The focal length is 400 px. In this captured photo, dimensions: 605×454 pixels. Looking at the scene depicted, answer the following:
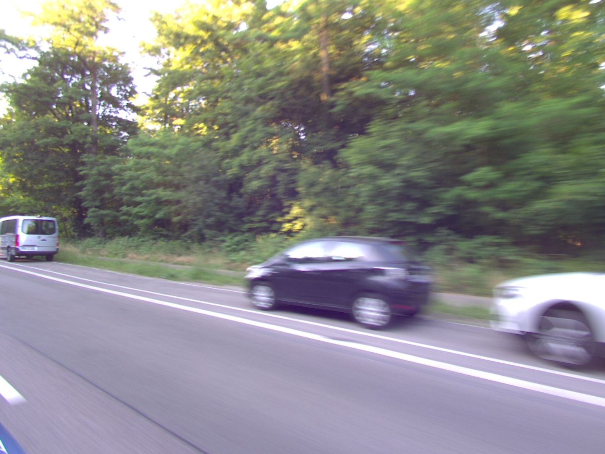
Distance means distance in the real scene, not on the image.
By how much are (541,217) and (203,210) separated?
14738 mm

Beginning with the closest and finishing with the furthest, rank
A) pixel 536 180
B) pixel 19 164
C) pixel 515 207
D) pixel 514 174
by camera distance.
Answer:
pixel 536 180
pixel 514 174
pixel 515 207
pixel 19 164

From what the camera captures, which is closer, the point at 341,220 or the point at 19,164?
the point at 341,220

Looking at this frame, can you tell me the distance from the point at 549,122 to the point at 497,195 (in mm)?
2197

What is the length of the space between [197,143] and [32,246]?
32.7 ft

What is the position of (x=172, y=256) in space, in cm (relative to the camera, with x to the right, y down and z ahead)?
(-719, 158, 2247)

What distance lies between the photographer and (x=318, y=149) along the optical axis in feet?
61.2

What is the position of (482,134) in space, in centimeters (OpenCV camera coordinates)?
(485, -240, 1072)

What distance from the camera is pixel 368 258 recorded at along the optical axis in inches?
263

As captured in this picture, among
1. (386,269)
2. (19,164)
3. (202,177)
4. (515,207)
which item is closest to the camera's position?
(386,269)

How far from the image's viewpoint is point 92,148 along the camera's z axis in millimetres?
31061

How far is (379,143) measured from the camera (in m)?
13.3

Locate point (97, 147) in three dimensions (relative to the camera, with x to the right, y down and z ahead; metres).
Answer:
(-15.90, -5.96, 31.26)

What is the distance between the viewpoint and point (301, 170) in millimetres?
17341

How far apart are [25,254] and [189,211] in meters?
8.37

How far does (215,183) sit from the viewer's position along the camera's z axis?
771 inches

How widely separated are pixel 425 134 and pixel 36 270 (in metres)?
16.4

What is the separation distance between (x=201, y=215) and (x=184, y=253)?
2.48 m

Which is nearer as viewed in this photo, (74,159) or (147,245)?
(147,245)

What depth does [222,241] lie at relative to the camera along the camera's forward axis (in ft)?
65.2

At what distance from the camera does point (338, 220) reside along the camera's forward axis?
16.8 metres

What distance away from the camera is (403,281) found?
20.8ft

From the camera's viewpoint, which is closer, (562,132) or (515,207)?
(515,207)
